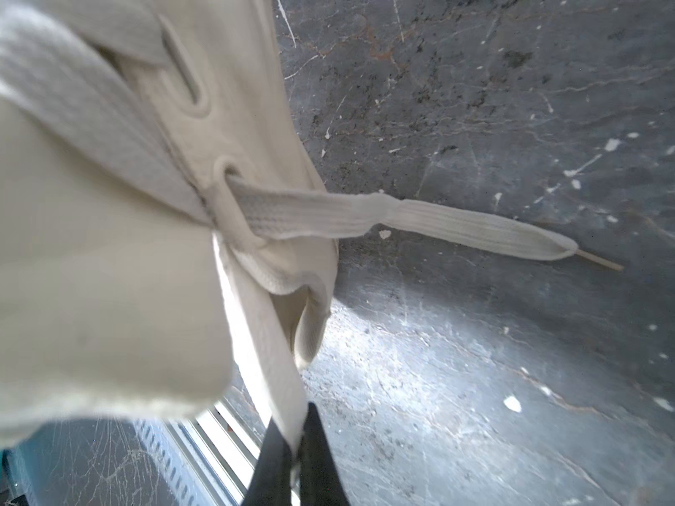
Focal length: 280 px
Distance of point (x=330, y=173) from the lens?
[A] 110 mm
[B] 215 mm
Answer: [B]
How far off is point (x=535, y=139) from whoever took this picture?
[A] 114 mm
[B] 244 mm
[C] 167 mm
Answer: [C]
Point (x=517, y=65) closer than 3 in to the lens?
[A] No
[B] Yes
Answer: [A]
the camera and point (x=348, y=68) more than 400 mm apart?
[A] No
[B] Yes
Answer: [A]
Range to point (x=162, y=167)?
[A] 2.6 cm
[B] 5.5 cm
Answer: [B]
